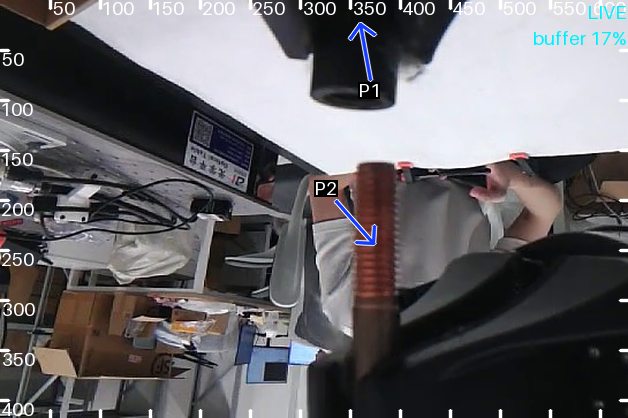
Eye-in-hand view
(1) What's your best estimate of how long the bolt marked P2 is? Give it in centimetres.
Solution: 4 centimetres
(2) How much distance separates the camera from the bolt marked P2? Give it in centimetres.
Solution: 11 centimetres
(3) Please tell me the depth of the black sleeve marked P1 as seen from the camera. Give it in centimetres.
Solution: 11 centimetres
